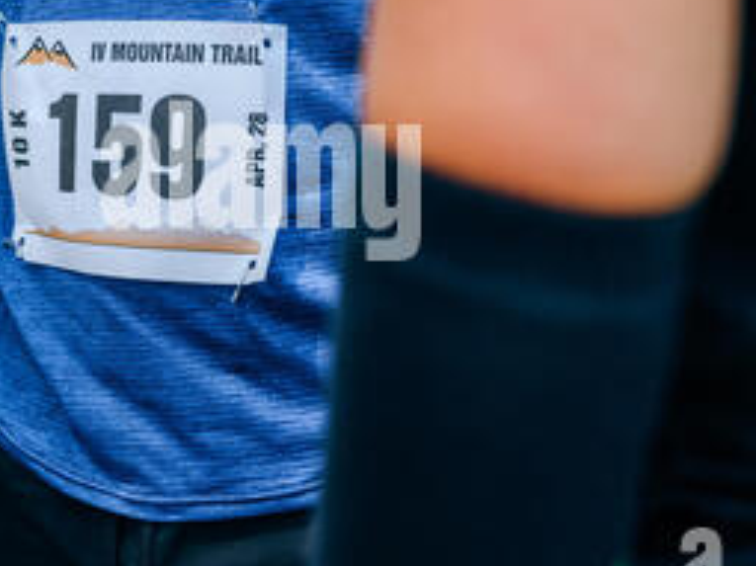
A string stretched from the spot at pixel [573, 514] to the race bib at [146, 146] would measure 53.7 centimeters.
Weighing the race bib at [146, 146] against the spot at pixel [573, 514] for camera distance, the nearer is the spot at pixel [573, 514].
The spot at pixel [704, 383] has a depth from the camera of 71.9 centimeters.
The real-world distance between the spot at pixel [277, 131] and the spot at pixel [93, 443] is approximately 27.1 centimeters.
